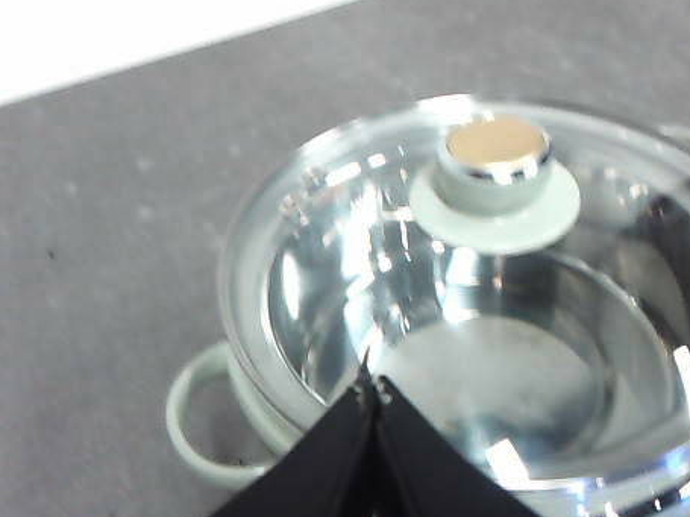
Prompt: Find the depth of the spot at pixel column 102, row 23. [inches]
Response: Its depth is about 29.0 in.

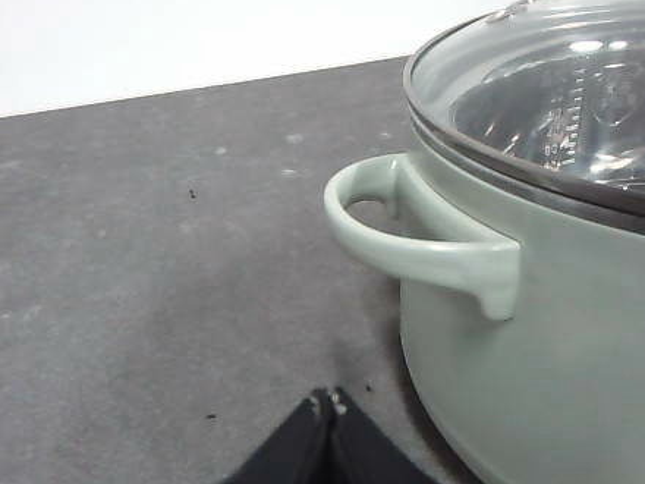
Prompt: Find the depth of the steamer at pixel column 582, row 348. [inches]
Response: Its depth is about 6.9 in.

